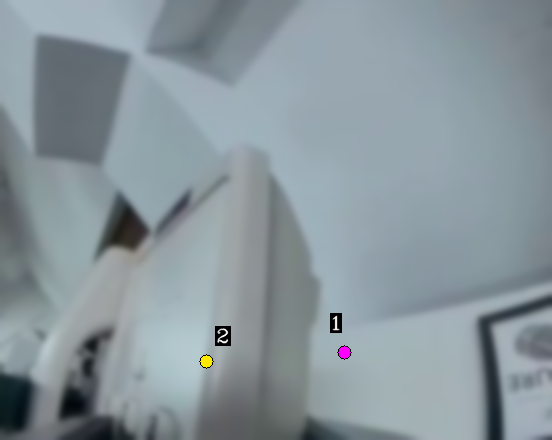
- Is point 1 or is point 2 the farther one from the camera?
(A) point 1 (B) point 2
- A
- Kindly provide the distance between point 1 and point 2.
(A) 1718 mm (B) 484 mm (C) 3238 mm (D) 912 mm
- B
